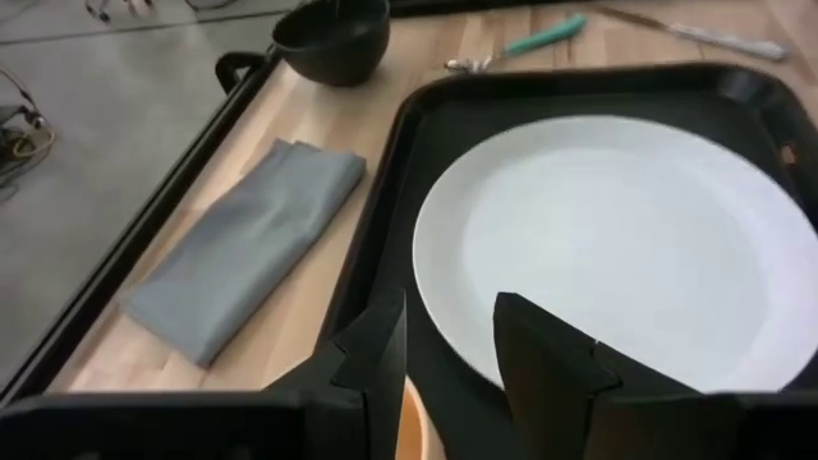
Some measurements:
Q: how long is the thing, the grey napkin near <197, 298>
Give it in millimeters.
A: 223
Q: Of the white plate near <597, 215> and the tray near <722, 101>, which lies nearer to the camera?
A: white plate
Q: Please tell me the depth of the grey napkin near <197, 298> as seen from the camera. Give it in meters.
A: 0.342
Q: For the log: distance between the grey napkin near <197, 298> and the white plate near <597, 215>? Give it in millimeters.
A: 334
